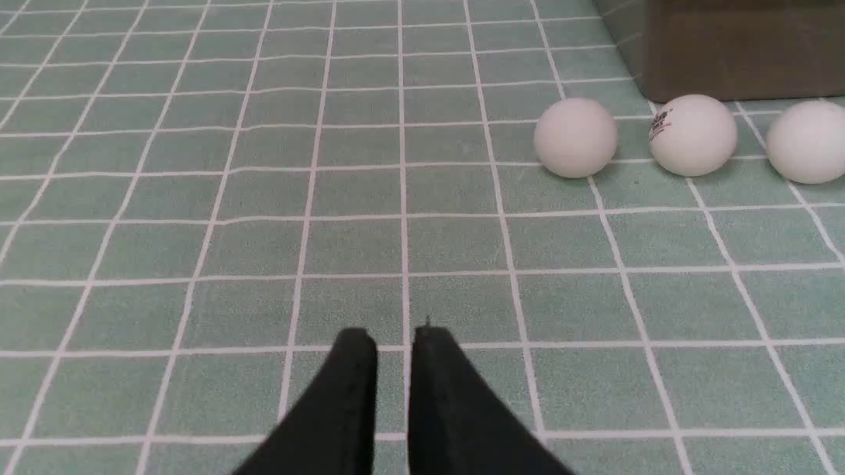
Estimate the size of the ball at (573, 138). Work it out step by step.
Physical size ≈ 3.9 cm
Opposite edges: (534, 138), (617, 138)
Size in the image = 617 - 534 = 83 px
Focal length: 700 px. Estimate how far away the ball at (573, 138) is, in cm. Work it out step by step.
Distance = focal length × physical size / size in the image = 700 × 3.9 / 83 = 32.9 cm
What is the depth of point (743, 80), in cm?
38.6
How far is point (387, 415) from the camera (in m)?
0.263
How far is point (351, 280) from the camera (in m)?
0.314
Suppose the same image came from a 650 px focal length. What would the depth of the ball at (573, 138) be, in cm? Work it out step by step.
Distance = focal length × physical size / size in the image = 650 × 3.9 / 83 = 30.5 cm
